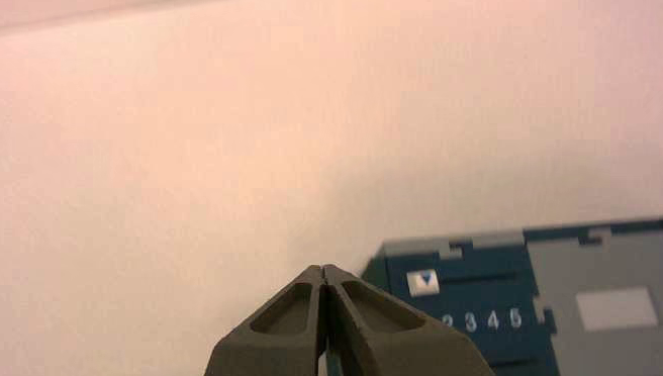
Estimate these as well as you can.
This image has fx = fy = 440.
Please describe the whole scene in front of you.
My two dark gripper fingers are closed together at the bottom of the view, over a pale, mostly bare surface. At the lower right is part of a dark blue and grey panel with white digits, a small white square bearing a blue triangle, and a pale rectangle. The picture is rather blurry.

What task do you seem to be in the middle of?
I seem to be working near a numbered blue and grey panel with my gripper closed, but the exact task isn't clear.

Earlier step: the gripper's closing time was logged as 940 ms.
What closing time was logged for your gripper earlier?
The logged closing time was 940 ms.

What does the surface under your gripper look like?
A plain, pale, pinkish-white surface

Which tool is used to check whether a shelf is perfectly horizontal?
A spirit level

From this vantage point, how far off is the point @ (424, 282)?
Roughly 295 millimeters.

